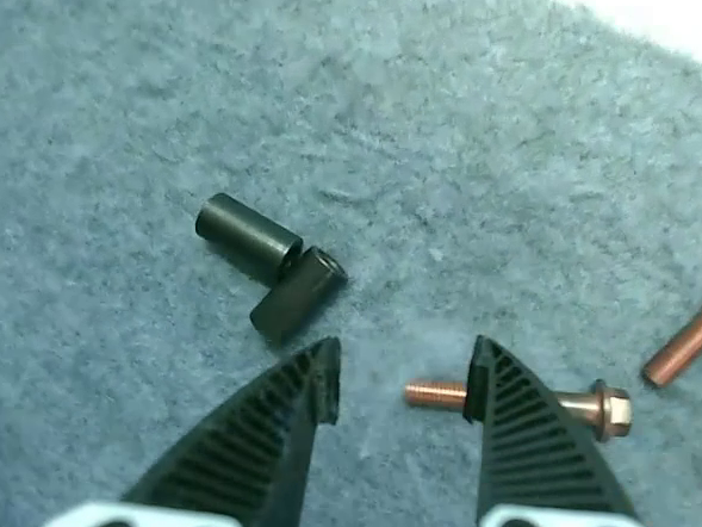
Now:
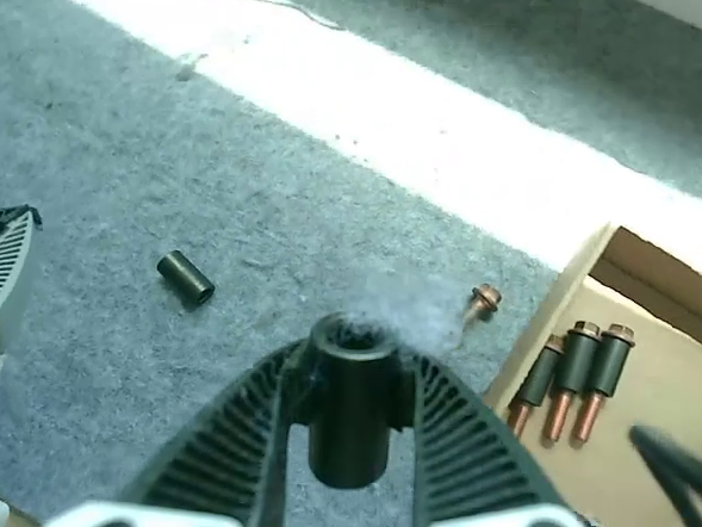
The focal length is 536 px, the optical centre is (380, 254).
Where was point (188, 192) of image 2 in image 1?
[208, 71]
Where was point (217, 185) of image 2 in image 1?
[254, 53]
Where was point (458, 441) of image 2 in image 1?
on the gripper
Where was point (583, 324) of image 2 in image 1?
out of view
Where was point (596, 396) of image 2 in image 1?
out of view
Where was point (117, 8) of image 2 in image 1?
out of view
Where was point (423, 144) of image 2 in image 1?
out of view
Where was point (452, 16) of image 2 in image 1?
out of view
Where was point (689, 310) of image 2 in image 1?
out of view
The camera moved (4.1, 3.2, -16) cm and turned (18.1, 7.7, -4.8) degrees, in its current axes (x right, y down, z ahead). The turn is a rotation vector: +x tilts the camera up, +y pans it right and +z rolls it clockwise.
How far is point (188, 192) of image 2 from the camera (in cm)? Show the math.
Match in image 1: (208, 71)
Lens distortion: small
Corrected for the turn = (208, 71) rotated by (-18.1, -7.7, 4.8) degrees = (146, 226)
Parallax in x = 146 - 188 = -42 px
Pixels from centre = 146 - 380 = -234 px
Depth = (focal length * move right - pixels from centre * move ahead) / parallax = (536 * 4.1 - (-234) * (-16)) / (-42) = (2197.6 - 3744) / (-42) = -1546.4 / (-42) = 36.8 cm
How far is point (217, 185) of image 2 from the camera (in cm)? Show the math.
Match in image 1: (254, 53)
Lens distortion: small
Corrected for the turn = (254, 53) rotated by (-18.1, -7.7, 4.8) degrees = (196, 215)
Parallax in y = 215 - 185 = 30 px
Pixels from centre = 215 - 254 = -39 px
Depth = (focal length * move down - pixels from centre * move ahead) / parallax = (536 * 3.2 - (-39) * (-16)) / 30 = (1715.2 - 624) / 30 = 1091.2 / 30 = 36.4 cm
